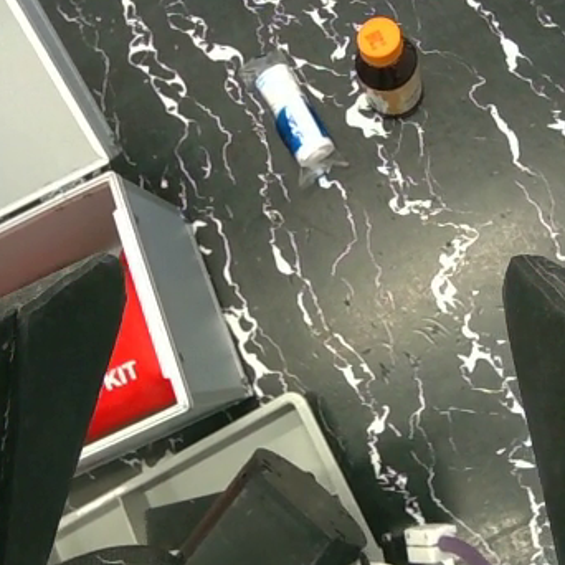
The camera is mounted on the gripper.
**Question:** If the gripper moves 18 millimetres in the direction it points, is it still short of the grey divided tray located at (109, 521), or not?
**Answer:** Yep

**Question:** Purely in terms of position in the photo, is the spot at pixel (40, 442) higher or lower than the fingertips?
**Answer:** Lower

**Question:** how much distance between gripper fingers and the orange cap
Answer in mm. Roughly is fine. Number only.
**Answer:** 300

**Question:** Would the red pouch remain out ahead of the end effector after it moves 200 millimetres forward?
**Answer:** Nope

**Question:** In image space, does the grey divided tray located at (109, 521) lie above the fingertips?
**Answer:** Nope

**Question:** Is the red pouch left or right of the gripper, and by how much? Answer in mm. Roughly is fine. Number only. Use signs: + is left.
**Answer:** 140

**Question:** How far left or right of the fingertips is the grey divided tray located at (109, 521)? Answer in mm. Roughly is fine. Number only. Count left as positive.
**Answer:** 168

